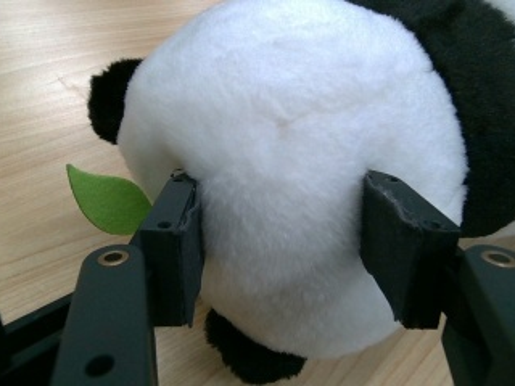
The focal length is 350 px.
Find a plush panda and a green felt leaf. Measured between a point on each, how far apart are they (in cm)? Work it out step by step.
Plush panda: pixel (300, 92), depth ≈ 8.7 cm
Green felt leaf: pixel (111, 201), depth ≈ 14.1 cm
Offset in the image plane ≈ 7.4 cm
Depth offset = 14.1 - 8.7 = 5.4 cm
Total distance = sqrt(offset in the image plane^2 + depth offset^2) = sqrt(7.4^2 + 5.4^2) = 9.2 cm
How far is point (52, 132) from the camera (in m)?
0.199
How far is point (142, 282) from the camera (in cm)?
6.1
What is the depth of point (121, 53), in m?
0.262
